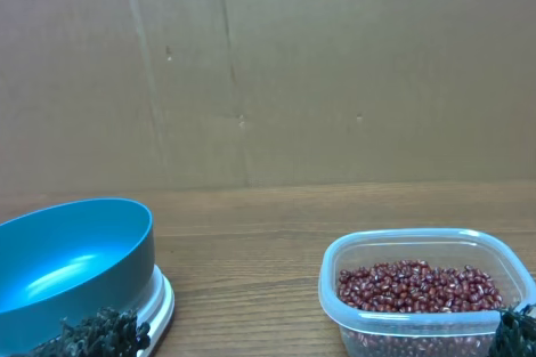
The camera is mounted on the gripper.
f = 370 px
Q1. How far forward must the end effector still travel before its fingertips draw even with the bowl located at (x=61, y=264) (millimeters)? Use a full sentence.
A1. The approach-axis offset between the TCP and the bowl located at (x=61, y=264) is 234 mm.

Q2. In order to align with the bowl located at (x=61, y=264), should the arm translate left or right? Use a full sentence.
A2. To center on the bowl located at (x=61, y=264), the arm must translate left.

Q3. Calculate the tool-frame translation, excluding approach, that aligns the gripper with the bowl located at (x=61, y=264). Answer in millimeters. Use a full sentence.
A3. The alignment correction needed for the bowl located at (x=61, y=264) in the tool frame is 260 mm left and 146 mm down.

